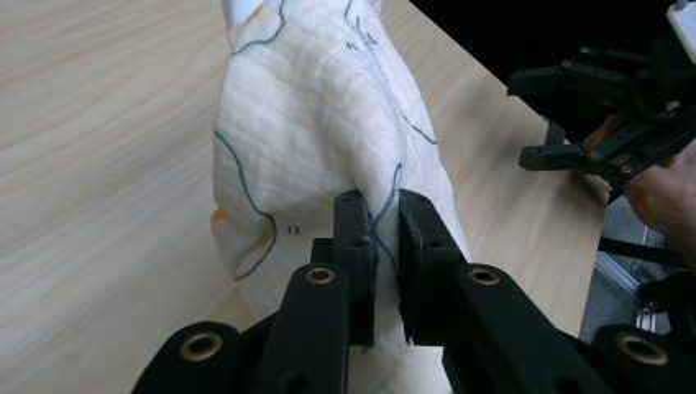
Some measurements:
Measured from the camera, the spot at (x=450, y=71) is 38 centimetres away.
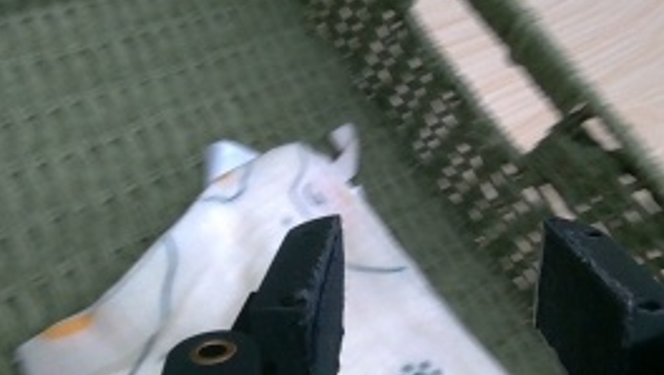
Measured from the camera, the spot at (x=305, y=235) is 10 centimetres away.
